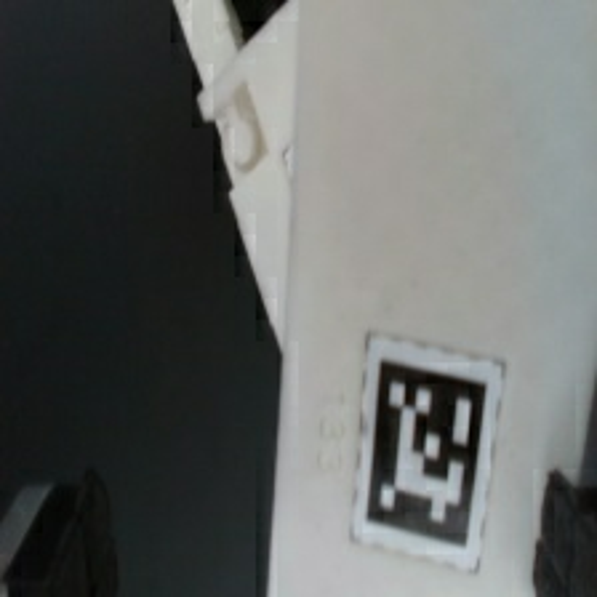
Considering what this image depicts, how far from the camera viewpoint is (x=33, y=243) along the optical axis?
0.262 meters

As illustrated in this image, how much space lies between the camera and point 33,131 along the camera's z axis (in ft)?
0.829

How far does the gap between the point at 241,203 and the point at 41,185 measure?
207mm

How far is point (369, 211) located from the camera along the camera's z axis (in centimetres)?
9.4

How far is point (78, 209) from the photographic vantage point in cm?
25.6

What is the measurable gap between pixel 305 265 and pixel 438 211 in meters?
0.030

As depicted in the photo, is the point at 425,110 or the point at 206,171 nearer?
the point at 425,110

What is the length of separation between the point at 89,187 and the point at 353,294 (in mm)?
214

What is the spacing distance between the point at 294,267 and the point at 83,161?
20.6 centimetres

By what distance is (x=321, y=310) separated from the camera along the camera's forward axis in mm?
98

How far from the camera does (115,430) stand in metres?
0.271

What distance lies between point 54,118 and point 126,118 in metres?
0.045

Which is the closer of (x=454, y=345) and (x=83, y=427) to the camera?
(x=454, y=345)

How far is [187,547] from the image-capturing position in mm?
273

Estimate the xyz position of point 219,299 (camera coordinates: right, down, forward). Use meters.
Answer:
(-0.050, 0.002, 0.251)

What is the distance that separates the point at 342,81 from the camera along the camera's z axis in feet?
0.301

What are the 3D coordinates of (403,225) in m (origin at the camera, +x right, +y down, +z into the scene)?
(0.022, -0.009, 0.093)

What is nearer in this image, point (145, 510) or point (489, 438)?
point (489, 438)

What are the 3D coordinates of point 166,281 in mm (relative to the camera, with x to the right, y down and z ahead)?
(-83, -4, 256)

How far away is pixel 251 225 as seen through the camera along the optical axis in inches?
4.30
